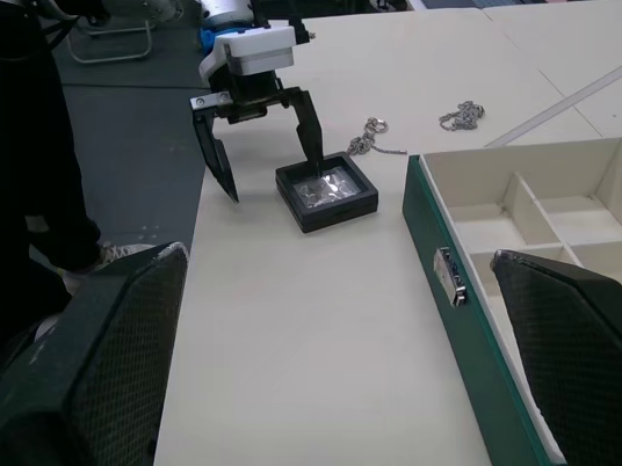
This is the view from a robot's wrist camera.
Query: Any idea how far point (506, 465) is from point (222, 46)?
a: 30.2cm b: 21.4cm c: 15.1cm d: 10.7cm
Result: a
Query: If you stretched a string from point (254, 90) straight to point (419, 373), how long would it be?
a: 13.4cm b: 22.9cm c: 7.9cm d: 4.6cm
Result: b
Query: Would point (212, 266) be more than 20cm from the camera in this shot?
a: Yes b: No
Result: a
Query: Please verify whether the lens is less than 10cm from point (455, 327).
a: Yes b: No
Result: b
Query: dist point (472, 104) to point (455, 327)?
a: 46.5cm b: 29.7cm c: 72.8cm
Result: b
